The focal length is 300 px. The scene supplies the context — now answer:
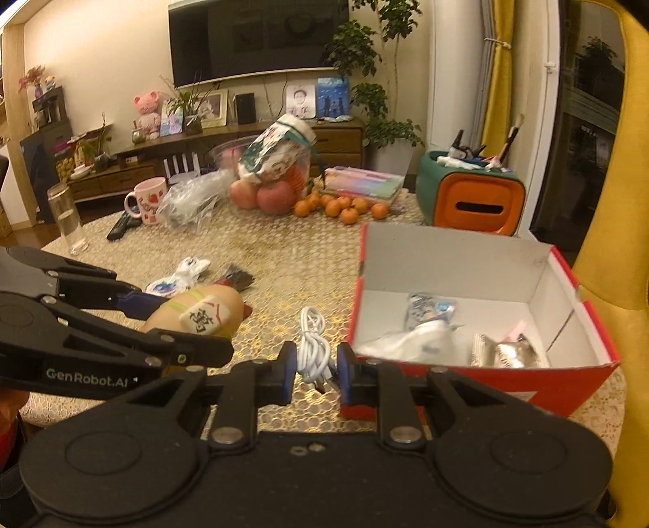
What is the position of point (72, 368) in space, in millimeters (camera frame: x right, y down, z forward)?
(-81, 30, 72)

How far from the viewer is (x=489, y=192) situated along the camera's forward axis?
45.2 cm

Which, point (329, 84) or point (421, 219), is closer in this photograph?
point (421, 219)

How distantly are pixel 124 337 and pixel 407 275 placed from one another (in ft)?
1.178

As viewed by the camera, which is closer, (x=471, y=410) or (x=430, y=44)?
(x=471, y=410)

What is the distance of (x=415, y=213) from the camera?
626 mm

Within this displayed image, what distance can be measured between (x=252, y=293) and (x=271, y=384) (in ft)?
1.159

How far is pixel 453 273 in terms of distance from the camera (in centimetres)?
38.4

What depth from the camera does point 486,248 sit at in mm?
351

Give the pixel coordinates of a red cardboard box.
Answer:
(490, 380)

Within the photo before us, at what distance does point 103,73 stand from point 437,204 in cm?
260.9

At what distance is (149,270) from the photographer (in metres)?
0.492

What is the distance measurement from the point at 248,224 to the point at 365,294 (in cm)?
31.2

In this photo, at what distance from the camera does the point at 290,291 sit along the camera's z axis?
1.430 feet

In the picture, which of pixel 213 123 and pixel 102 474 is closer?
pixel 102 474

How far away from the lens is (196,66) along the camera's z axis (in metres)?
1.520

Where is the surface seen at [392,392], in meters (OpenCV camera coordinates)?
(0.020, 0.031, 0.075)

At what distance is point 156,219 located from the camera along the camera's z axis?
62.8 centimetres

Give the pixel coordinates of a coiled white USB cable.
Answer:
[313, 341]
